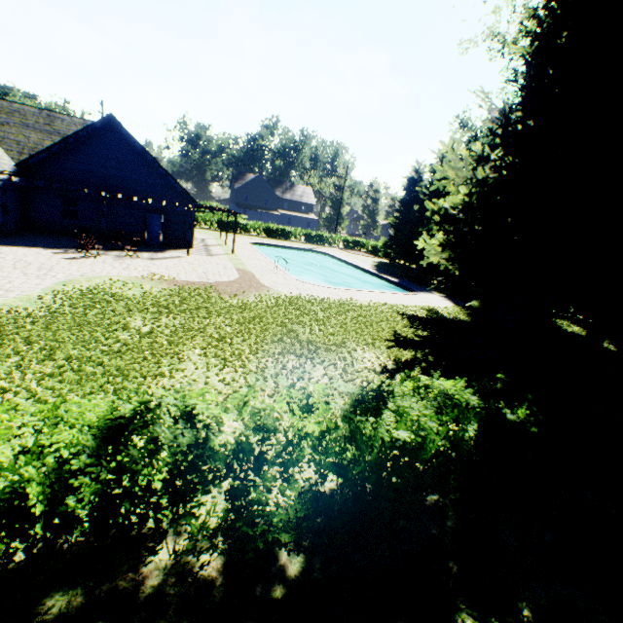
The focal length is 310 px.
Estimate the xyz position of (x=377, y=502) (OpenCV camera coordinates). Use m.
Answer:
(0.85, 2.46, 4.01)

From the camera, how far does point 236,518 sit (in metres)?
3.25

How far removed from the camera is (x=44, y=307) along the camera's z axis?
937 centimetres

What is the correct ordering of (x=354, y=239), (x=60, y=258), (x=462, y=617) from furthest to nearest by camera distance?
(x=354, y=239), (x=60, y=258), (x=462, y=617)

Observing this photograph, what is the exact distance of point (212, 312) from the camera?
11477 mm

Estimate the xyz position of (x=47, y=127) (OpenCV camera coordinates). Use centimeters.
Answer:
(-1812, -1265, 2136)

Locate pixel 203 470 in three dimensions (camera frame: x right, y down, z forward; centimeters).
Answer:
(-100, 148, 290)

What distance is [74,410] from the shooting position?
3.07 m

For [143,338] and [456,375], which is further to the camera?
[456,375]

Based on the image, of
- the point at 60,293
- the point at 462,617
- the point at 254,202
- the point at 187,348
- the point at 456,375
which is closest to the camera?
the point at 462,617

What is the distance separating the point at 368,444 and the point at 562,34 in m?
17.5

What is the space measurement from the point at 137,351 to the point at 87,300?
442 cm

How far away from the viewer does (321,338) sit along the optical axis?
10.9 metres

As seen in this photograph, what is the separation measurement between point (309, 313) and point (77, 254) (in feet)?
42.2

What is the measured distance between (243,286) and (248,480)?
1345 cm

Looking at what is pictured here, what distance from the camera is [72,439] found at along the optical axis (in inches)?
115

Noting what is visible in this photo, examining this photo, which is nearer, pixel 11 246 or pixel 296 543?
pixel 296 543

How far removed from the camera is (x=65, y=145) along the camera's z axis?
62.3 ft

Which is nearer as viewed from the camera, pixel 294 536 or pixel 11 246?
pixel 294 536

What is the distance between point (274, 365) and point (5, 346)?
6.10 m

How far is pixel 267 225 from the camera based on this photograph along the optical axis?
43.4 metres

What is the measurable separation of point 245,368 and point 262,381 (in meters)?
0.61

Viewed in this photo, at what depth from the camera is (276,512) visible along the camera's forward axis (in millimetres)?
3406
